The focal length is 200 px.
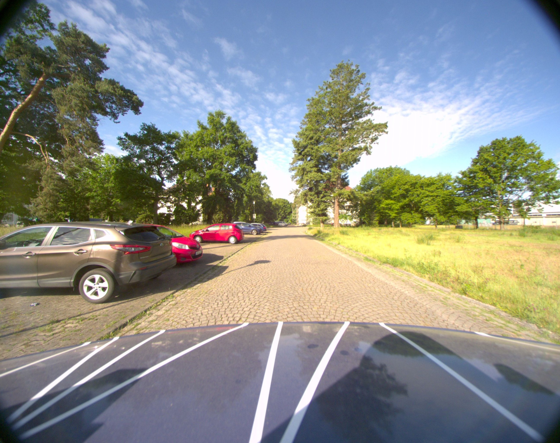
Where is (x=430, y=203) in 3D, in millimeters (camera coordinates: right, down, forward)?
(24742, -3301, 32612)

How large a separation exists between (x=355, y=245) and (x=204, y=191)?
37.5m

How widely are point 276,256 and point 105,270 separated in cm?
632

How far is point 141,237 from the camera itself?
4684mm

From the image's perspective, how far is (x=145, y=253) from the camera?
4.29m

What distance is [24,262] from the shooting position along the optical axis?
3.70 m

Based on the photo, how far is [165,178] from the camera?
111 ft

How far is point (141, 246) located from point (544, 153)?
121 feet

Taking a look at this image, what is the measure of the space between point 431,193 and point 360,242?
2916 cm

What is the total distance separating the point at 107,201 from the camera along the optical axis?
47.1 metres

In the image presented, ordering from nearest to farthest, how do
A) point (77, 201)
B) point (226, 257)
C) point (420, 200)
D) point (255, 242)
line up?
1. point (226, 257)
2. point (255, 242)
3. point (420, 200)
4. point (77, 201)

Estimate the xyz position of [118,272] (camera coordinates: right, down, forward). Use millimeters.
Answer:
(-3138, 936, 3787)

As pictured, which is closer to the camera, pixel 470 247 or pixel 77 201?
pixel 470 247

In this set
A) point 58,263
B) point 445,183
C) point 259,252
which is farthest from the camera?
point 445,183

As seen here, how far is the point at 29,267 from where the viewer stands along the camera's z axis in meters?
3.67

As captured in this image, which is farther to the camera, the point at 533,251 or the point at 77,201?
the point at 77,201

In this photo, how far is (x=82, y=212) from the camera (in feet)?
141

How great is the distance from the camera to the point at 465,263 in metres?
7.42

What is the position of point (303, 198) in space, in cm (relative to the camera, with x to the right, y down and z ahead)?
(406, -460, 3609)

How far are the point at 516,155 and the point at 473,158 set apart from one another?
4425 mm

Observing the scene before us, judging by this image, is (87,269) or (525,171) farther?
(525,171)

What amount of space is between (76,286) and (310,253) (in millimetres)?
8373

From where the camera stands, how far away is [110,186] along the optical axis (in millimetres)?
43291
